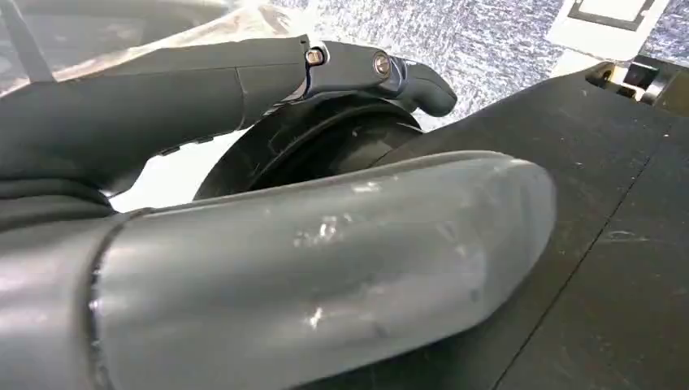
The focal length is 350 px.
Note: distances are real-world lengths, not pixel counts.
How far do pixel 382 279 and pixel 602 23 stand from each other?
522 millimetres

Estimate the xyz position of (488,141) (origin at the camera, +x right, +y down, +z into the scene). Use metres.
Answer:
(0.033, -0.013, 0.084)

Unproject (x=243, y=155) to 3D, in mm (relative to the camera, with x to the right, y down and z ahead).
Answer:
(-27, -10, 87)

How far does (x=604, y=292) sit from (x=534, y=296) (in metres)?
0.011

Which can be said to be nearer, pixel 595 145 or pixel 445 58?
pixel 595 145

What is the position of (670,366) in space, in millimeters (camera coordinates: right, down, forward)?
(43, 23, 46)

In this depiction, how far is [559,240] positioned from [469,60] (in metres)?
0.518

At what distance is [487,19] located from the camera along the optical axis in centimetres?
49.7

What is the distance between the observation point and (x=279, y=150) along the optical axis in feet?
0.279

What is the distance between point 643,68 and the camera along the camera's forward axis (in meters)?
0.149

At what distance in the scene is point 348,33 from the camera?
0.660m

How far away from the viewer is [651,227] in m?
0.064

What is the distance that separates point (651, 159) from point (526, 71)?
447mm

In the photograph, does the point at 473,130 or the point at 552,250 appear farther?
the point at 473,130

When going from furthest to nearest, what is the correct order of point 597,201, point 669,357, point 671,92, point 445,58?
point 445,58, point 671,92, point 597,201, point 669,357

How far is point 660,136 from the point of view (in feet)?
0.307

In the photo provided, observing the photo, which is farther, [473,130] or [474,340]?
[473,130]

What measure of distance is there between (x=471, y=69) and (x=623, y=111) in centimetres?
44.9

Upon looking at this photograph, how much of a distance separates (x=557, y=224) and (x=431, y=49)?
0.552 metres

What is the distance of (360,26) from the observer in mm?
643

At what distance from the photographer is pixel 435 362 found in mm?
49

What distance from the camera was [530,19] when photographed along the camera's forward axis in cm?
46.2

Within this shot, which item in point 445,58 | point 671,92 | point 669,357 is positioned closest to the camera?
point 669,357
